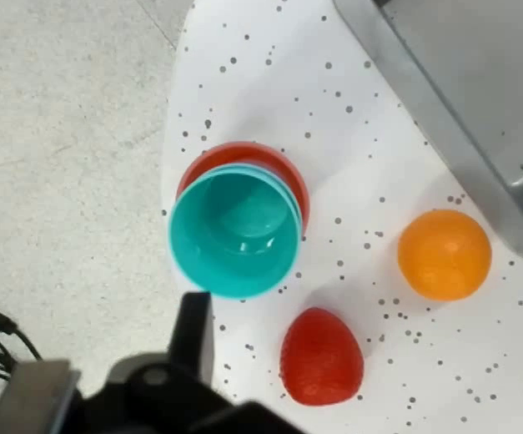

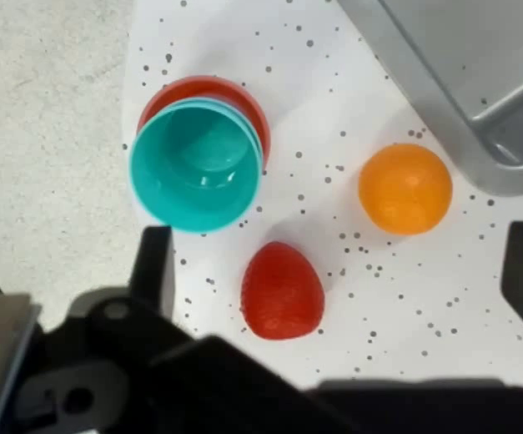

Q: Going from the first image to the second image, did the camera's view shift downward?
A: yes
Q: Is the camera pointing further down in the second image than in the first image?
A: yes
